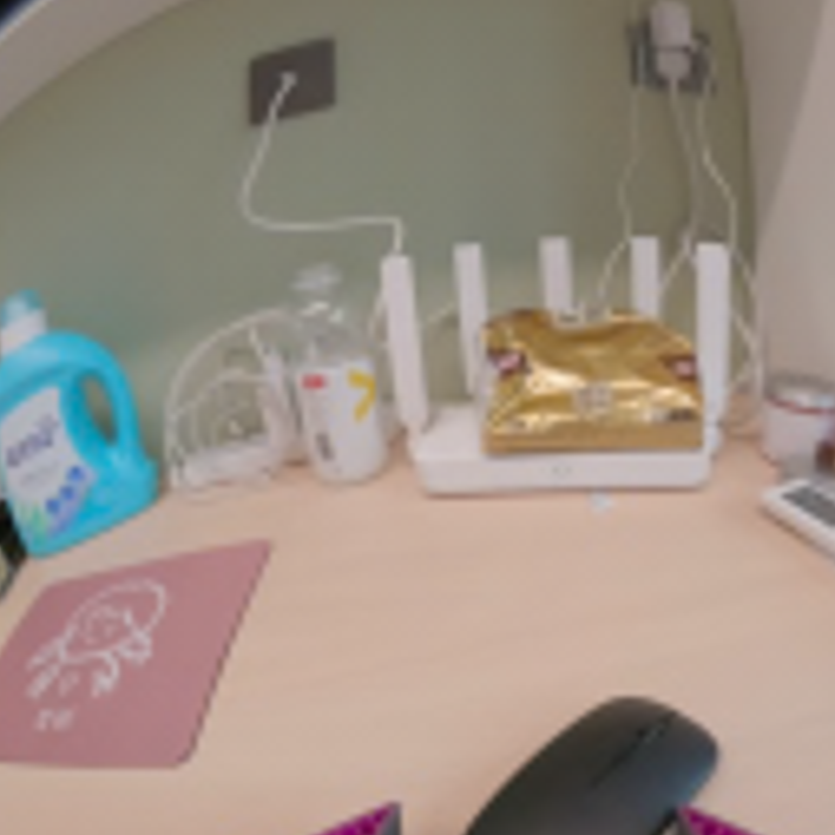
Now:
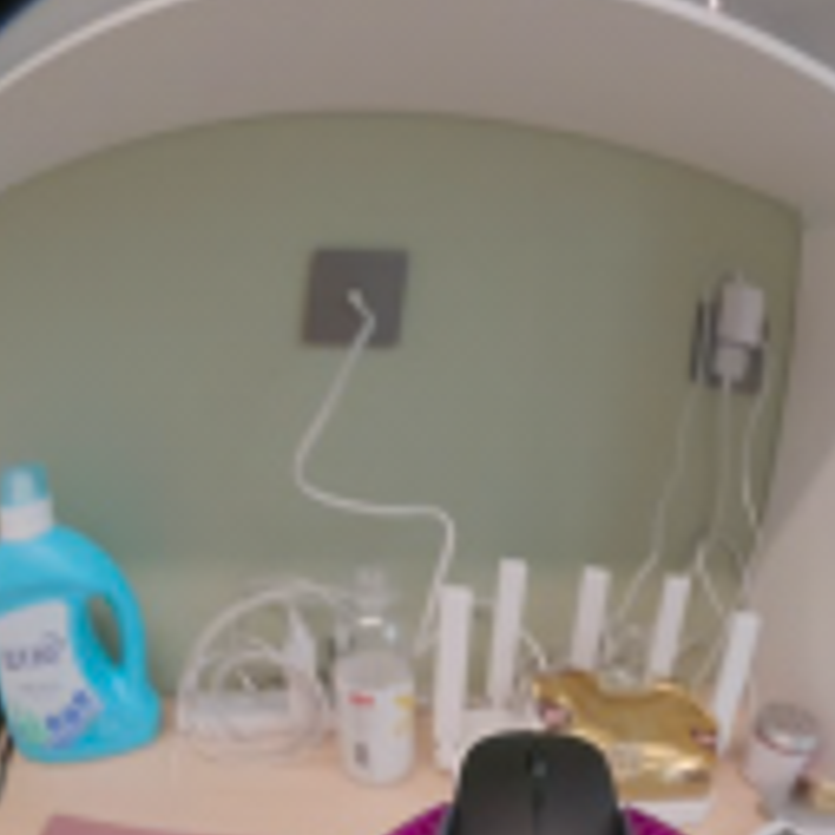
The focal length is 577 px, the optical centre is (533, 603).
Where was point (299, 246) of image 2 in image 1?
[236, 62]
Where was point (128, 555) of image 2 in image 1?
[120, 347]
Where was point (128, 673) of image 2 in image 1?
[121, 444]
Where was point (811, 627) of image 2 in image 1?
[817, 296]
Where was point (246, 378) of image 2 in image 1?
[205, 167]
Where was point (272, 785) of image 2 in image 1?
[247, 506]
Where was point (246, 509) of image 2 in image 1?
[218, 271]
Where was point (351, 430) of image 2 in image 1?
[303, 178]
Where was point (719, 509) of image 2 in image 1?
[700, 200]
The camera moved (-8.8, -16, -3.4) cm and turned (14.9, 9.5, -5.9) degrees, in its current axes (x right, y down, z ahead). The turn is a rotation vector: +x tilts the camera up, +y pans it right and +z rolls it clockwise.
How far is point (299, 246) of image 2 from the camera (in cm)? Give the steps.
Match in image 1: (236, 62)
Lens distortion: too large to triangulate
Estimated depth ≈ 40.9 cm
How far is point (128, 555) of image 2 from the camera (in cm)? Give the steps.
Match in image 1: (120, 347)
Lens distortion: too large to triangulate
Estimated depth ≈ 46.9 cm
